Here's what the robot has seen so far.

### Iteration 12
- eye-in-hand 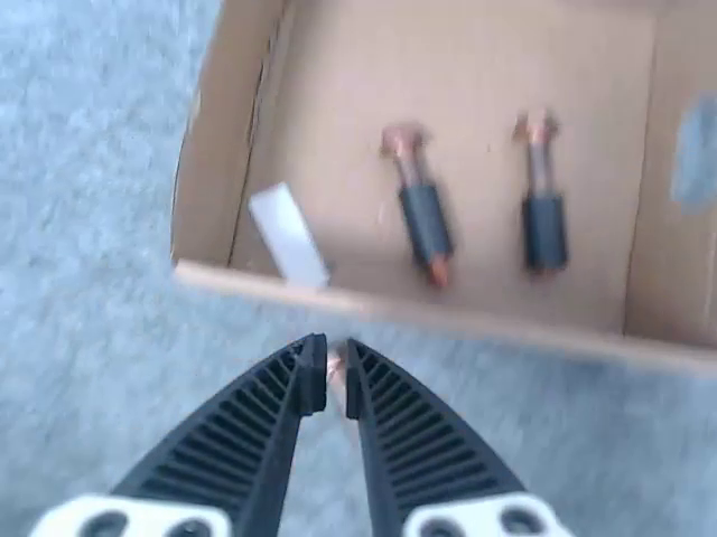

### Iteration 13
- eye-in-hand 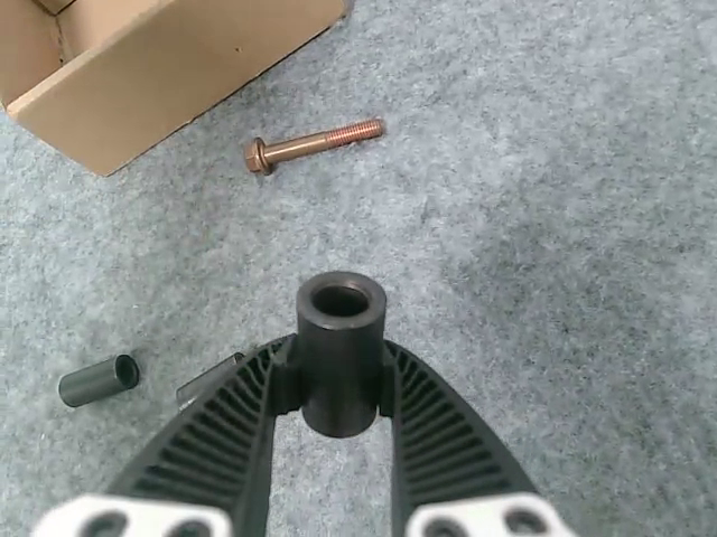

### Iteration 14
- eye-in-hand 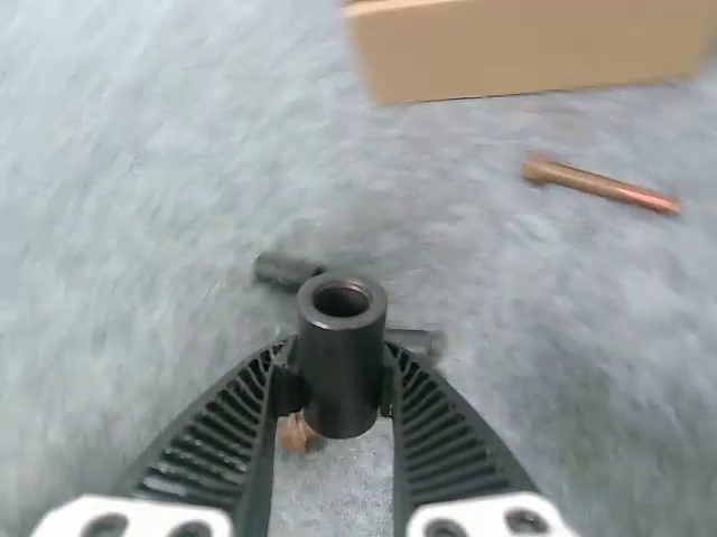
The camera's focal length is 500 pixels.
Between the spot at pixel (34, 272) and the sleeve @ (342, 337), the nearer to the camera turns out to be the sleeve @ (342, 337).
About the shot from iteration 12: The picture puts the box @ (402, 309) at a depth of 16.1 cm.
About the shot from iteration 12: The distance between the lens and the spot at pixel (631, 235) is 24.0 cm.
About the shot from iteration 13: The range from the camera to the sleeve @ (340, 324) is 10.7 cm.
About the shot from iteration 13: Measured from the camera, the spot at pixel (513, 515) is 7.6 cm away.
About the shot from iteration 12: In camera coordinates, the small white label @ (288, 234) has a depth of 22.9 cm.
